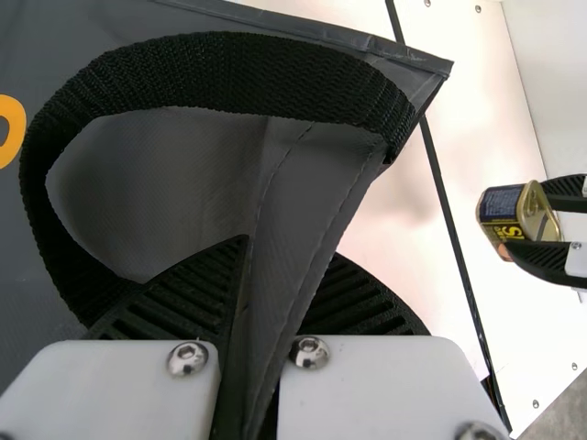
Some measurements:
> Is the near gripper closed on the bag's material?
Yes, its fingers are pinching a fold of the gray material.
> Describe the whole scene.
A dark gray bag with a looped black webbing strap and part of an orange marking lies on a white surface, and the near gripper has a fold of it between its black ribbed fingers. At the right edge, a second gripper with similar fingers holds a small gold-coloured can with a dark blue and yellow label. A thin black line runs across the white surface, and there are small screws along its edges.
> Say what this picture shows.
A gripper with black ribbed fingers is pinching the edge of a dark gray bag with a black strap handle, while another gripper holds a small can off to the right.
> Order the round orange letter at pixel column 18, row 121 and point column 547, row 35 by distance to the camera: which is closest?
the round orange letter at pixel column 18, row 121
